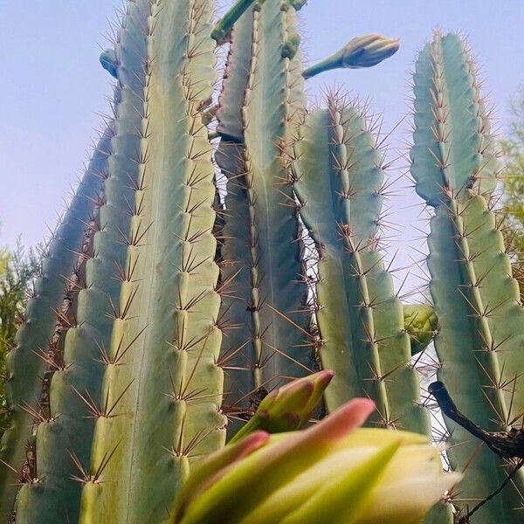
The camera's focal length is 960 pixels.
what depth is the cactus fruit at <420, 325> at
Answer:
Depth: 1.220 m.
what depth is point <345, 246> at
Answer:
Depth: 1.172 m.
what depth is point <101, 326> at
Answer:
Depth: 1.020 m.
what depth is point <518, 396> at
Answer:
Depth: 1.097 m.
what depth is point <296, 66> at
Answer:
Depth: 1.508 m.
